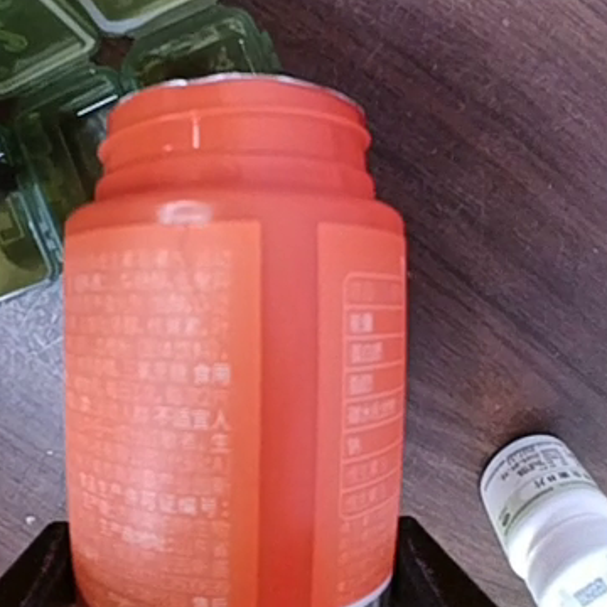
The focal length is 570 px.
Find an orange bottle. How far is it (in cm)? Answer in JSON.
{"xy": [235, 260], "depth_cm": 6.4}
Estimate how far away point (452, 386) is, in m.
0.139
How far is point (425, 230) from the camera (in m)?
0.132
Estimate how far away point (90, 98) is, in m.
0.122
